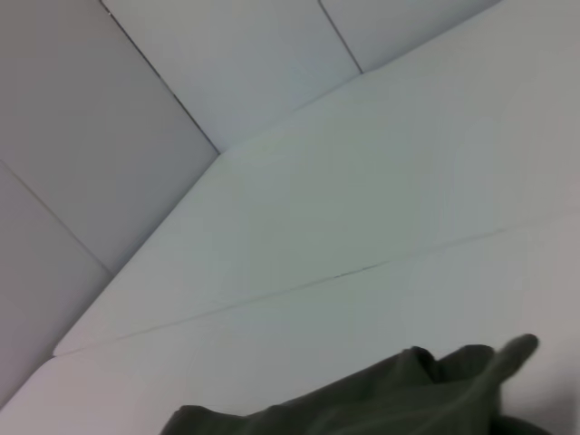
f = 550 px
Measured in 3D, the distance from the spot at pixel (291, 388) to the spot at pixel (510, 325) is 16.1 cm.
The estimated distance from the spot at pixel (516, 342) to the spot at pixel (294, 58) is 83.4 cm.
The spot at pixel (331, 112) lies at a distance from the spot at pixel (326, 269) of about 49.3 cm.
